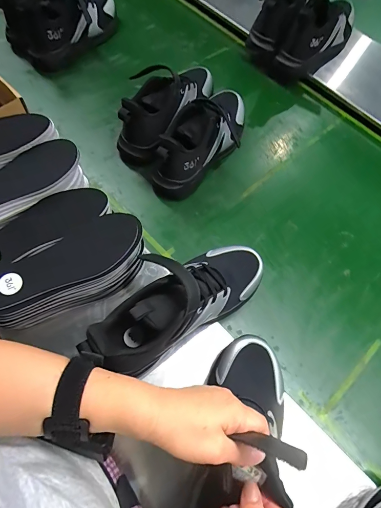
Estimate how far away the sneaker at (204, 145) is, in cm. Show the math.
Opposite edges: (151, 186), (241, 96)
True size across the view ≈ 23.3 cm
Apparent size = √((241 − 151)² + (186 − 96)²) = 127 px
Focal length ≈ 300 px
Depth = focal length × true size ÷ apparent size = 300 × 23.3 ÷ 127 = 55.0 cm
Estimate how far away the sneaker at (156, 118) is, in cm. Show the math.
Opposite edges: (206, 68), (123, 161)
True size across the view ≈ 24.7 cm
Apparent size = √((206 − 123)² + (161 − 68)²) = 125 px
Depth = focal length × true size ÷ apparent size = 300 × 24.7 ÷ 125 = 59.3 cm
